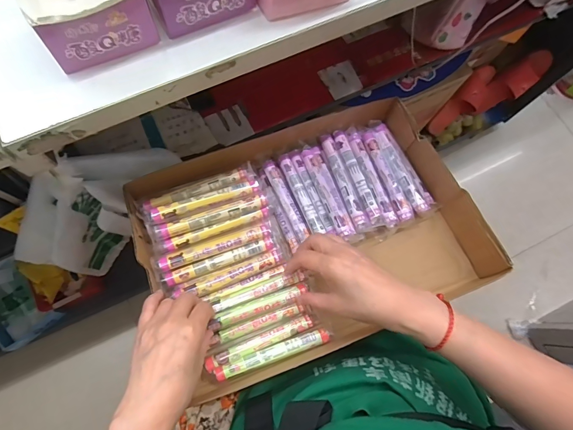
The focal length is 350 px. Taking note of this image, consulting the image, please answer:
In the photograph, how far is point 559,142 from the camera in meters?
1.492

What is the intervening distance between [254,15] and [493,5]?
66.9cm

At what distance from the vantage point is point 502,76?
1.168 metres

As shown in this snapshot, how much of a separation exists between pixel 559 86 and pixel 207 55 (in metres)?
1.840

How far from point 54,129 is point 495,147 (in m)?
1.596

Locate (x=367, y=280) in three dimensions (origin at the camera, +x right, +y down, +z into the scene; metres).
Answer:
(0.080, 0.066, 0.362)

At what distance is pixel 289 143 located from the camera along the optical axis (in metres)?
0.513

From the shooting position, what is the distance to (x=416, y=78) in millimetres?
846

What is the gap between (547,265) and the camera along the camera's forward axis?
132.0 cm

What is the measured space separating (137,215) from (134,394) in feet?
0.689

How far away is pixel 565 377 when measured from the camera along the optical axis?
0.320 m

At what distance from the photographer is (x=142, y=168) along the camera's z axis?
53.6 centimetres

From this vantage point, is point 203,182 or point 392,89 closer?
point 203,182

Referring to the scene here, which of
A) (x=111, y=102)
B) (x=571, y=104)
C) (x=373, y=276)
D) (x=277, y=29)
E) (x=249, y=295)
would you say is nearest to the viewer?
(x=111, y=102)

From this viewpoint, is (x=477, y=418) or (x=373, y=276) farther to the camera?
(x=477, y=418)

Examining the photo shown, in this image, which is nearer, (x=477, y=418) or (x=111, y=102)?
(x=111, y=102)

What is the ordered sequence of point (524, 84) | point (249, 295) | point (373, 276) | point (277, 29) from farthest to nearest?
point (524, 84) → point (249, 295) → point (373, 276) → point (277, 29)

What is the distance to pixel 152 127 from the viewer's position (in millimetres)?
624

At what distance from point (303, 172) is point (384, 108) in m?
0.155

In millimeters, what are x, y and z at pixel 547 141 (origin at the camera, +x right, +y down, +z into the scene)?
(1022, -288, 1480)

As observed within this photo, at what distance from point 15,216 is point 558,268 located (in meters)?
1.578

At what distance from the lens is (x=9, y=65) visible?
0.267 meters

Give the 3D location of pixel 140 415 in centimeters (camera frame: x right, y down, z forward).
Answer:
(-12.5, 17.1, 28.8)
